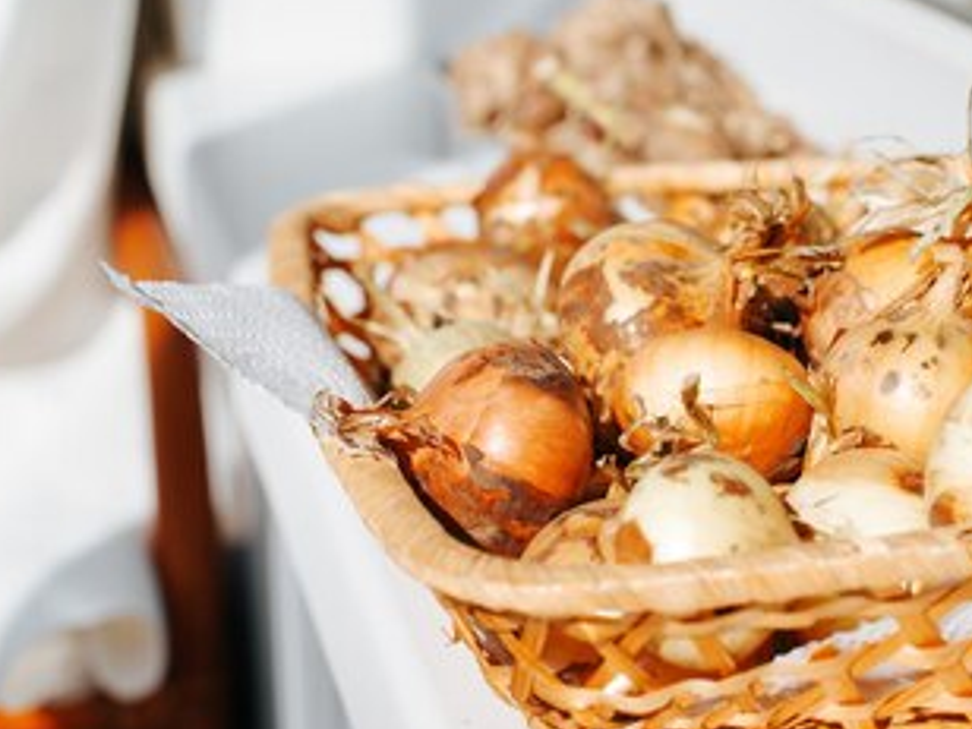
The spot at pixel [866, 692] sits 0.870 m from the camera.
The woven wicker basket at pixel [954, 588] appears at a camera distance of 0.842 m.
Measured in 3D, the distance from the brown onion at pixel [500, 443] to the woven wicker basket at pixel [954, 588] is 0.144 m.
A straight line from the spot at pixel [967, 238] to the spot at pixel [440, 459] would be 0.178 m long.
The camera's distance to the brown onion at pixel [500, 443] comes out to 0.924 m.
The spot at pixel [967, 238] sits 1.003 m from the camera.
